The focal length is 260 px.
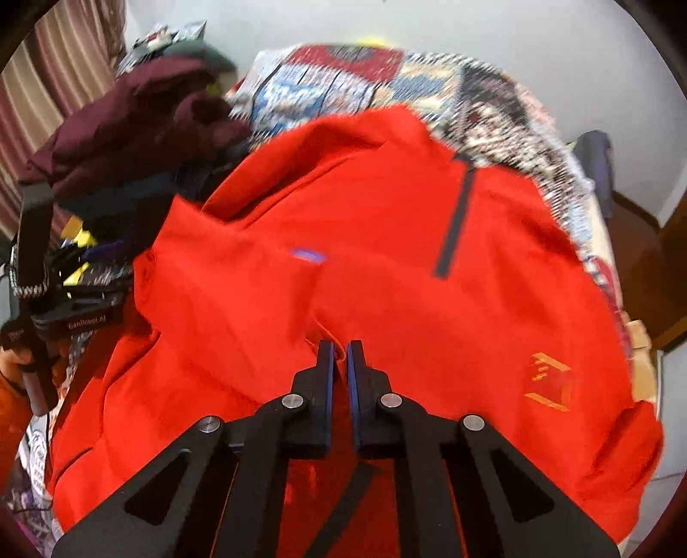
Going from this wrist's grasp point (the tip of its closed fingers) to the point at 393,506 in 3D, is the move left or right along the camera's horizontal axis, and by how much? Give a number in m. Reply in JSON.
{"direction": "right", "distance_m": 0.028}

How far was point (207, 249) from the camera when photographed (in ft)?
0.636

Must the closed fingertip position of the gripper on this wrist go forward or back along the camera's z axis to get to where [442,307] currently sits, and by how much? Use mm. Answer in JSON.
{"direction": "forward", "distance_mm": 26}

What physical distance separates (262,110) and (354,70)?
0.726 feet

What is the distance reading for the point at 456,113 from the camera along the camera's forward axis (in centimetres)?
31.5

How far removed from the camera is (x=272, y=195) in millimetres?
250

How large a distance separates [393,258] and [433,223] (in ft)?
0.157

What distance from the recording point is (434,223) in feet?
0.639

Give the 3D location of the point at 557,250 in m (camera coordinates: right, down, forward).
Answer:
(0.218, -0.033, 0.187)

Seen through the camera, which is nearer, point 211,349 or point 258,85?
point 211,349

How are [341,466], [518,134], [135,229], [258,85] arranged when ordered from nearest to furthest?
[341,466] → [135,229] → [518,134] → [258,85]

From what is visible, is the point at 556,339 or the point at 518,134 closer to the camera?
the point at 556,339

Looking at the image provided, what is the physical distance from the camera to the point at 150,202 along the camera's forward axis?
0.726ft

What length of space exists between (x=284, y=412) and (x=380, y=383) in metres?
0.034

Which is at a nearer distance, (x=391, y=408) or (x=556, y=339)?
(x=391, y=408)

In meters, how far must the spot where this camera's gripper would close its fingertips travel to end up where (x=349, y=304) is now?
0.036

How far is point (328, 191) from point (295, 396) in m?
0.190

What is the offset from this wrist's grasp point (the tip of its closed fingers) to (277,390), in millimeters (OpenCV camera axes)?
(-32, 21, 4)

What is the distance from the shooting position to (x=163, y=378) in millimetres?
139

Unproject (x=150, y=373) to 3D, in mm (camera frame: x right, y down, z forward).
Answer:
(-125, 60, 140)

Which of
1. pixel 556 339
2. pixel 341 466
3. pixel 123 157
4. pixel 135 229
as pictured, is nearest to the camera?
pixel 341 466

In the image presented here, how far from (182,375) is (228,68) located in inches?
70.87

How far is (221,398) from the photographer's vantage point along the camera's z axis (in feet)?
0.434

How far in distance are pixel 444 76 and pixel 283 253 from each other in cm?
53.6

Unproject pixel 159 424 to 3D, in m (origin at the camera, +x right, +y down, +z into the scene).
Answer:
(-0.105, 0.084, 0.116)

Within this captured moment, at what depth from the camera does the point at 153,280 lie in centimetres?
18.0

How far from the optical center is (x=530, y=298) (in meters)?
0.161
